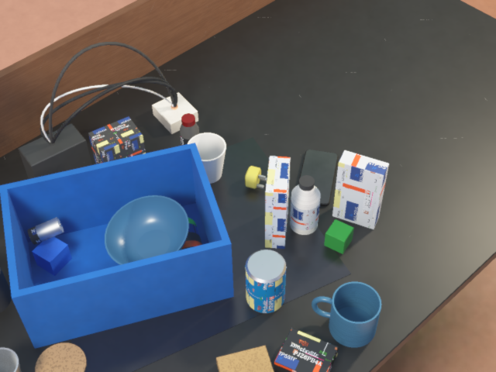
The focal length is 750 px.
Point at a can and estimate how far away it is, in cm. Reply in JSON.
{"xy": [265, 280], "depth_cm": 134.1}
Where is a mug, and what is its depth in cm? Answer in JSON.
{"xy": [353, 308], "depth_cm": 142.4}
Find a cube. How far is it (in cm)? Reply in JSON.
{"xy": [339, 236], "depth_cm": 148.7}
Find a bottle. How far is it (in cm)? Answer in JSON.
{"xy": [304, 206], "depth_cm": 147.5}
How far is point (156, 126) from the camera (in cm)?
175.9
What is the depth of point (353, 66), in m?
1.892
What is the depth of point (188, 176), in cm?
153.1
